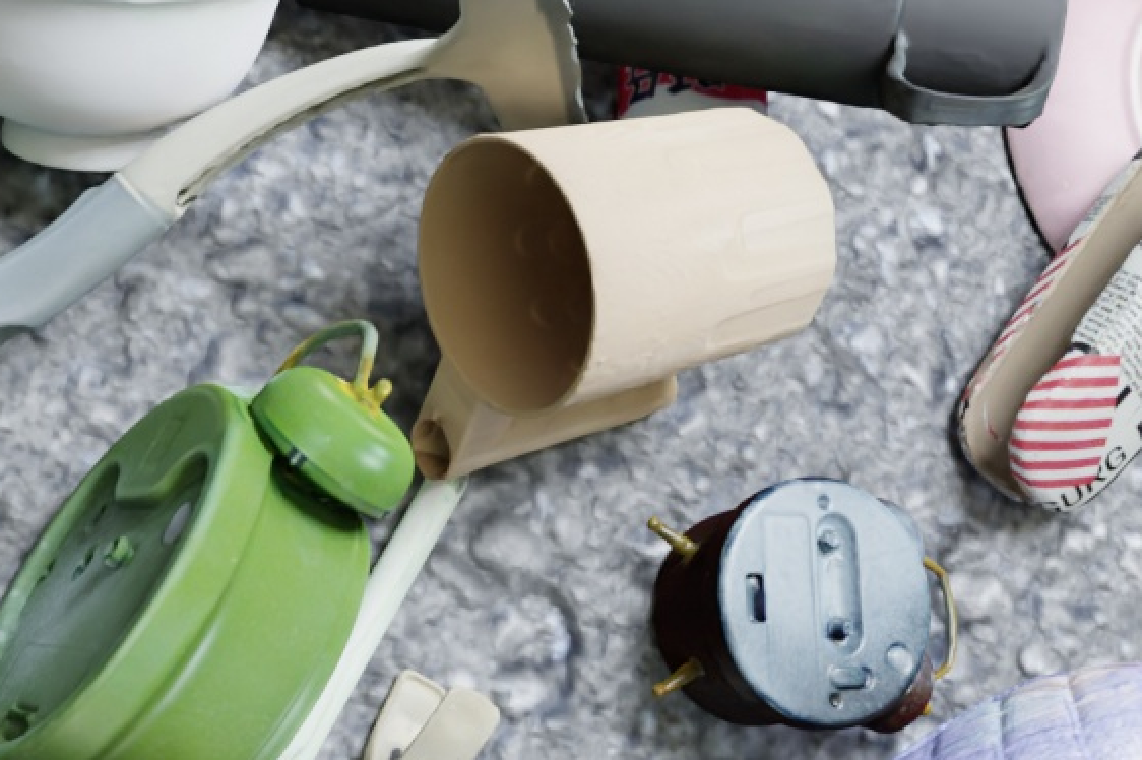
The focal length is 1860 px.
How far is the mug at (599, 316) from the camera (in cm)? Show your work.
Endpoints: (417, 276), (834, 276)
True size ≈ 13.0 cm
Size in the image = 834 - 417 = 417 px
Distance from the camera = focal length × true size / size in the image = 1860 × 13.0 / 417 = 58.0 cm
